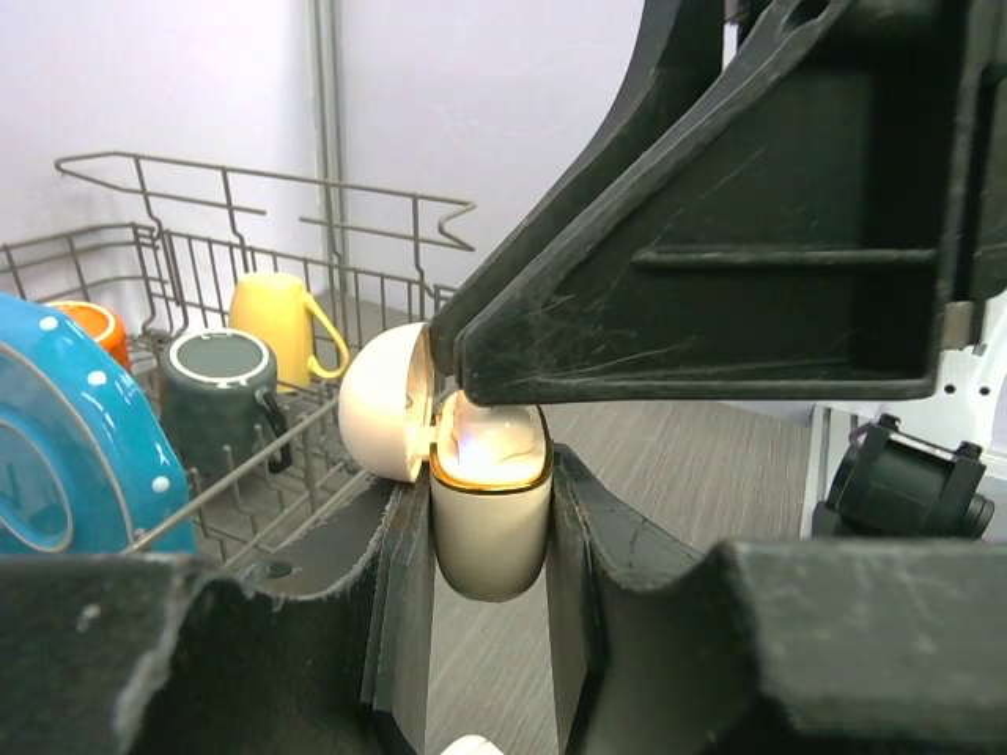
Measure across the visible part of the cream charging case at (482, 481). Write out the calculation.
Physical size: about 5.1 cm
Edge pixels: (374, 338), (542, 560)
Size in pixels = sqrt((542 - 374)^2 + (560 - 338)^2) = 278 px
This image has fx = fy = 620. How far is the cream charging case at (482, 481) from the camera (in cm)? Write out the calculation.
Depth = focal length * physical size / size in pixels = 620 * 5.1 / 278 = 11.4 cm
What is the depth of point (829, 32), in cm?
9.5
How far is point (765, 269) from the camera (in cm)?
10.6
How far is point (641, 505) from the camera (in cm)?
55.9
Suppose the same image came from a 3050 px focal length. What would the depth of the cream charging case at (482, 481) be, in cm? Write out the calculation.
Depth = focal length * physical size / size in pixels = 3050 * 5.1 / 278 = 56.0 cm
